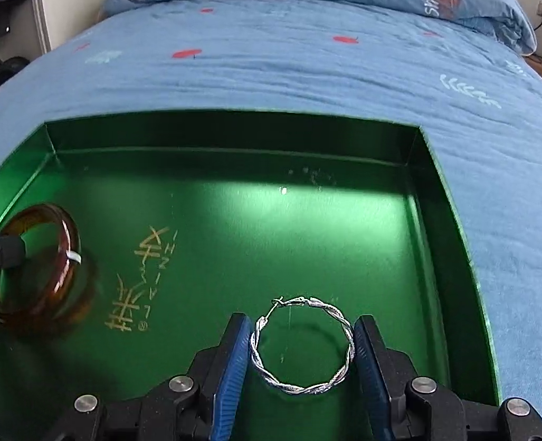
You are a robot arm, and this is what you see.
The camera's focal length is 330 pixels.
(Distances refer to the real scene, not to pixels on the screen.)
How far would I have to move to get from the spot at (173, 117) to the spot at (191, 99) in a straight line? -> The distance is about 9.3 cm.
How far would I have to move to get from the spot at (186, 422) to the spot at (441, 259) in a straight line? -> The distance is about 12.8 cm.
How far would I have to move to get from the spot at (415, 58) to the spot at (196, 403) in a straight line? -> The distance is about 51.0 cm.
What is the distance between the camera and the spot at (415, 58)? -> Estimated at 41.7 cm.
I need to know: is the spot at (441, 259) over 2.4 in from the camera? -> Yes
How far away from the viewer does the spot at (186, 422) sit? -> Depth: 6.7 cm.
